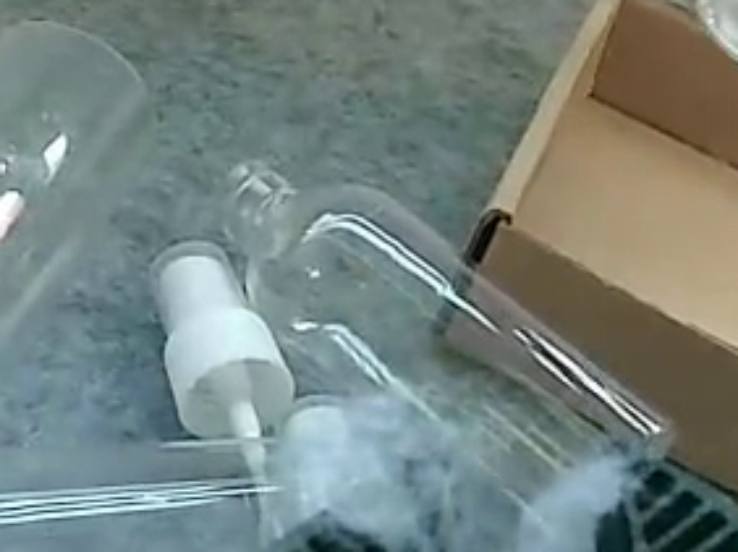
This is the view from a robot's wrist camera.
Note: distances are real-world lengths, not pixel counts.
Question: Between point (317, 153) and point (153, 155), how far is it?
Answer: Approximately 4.6 cm.

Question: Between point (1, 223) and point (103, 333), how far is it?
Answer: Approximately 3.8 cm.

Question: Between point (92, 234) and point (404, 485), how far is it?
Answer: Approximately 17.0 cm.

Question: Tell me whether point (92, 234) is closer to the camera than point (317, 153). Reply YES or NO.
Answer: YES.

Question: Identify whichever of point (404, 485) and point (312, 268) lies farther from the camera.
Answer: Point (312, 268) lies farther out.

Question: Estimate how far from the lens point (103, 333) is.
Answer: Looks like 26.1 cm.

